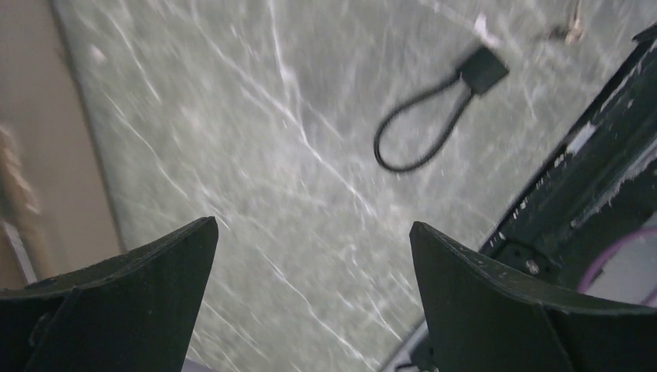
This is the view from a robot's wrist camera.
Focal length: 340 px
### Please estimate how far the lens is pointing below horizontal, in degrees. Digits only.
70

